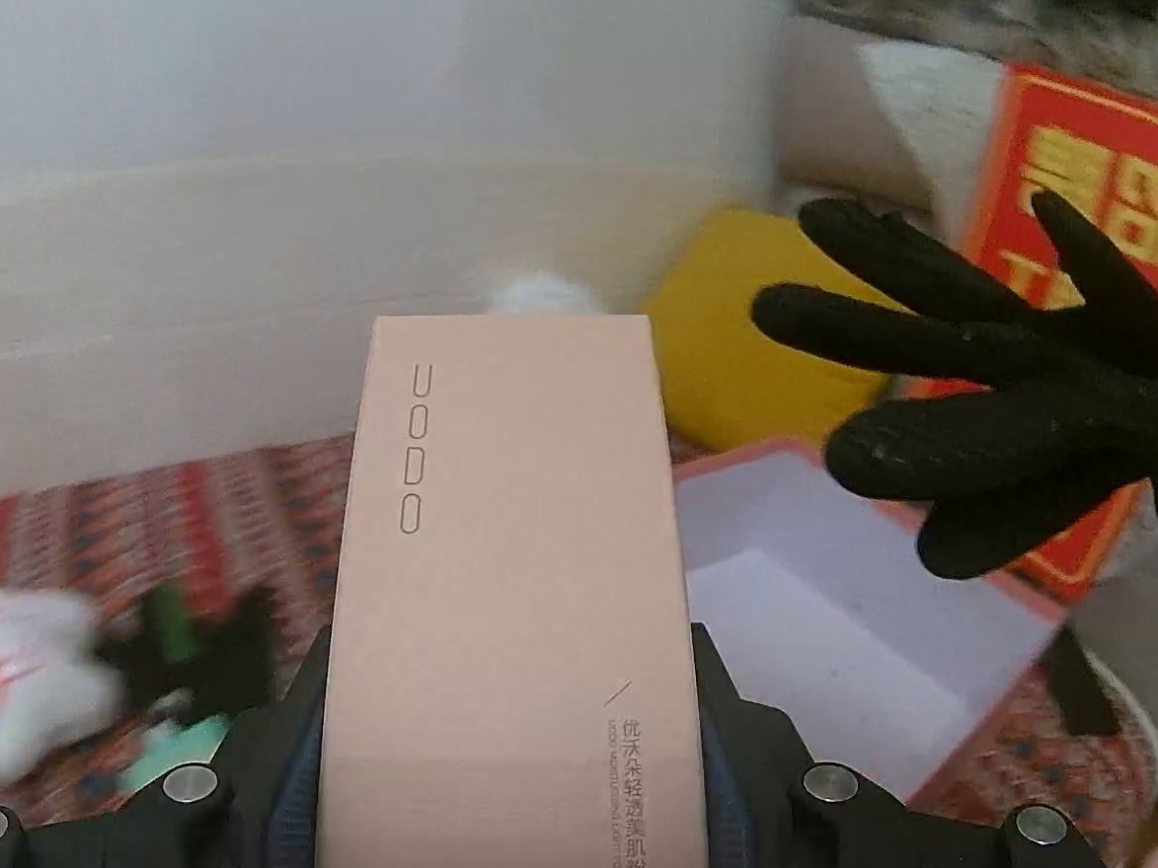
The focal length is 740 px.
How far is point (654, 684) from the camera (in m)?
0.087
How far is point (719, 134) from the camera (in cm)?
93.2
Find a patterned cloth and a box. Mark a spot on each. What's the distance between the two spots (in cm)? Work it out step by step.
Patterned cloth: at (245, 519), depth ~ 64.5 cm
Box: at (513, 853), depth ~ 7.5 cm
Gap in the image plane ~ 25.5 cm
Depth gap = 64.5 - 7.5 = 57.0 cm
Distance = sqrt(gap in the image plane**2 + depth gap**2) = sqrt(25.5**2 + 57.0**2) = 62.4 cm
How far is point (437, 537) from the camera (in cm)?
10.0
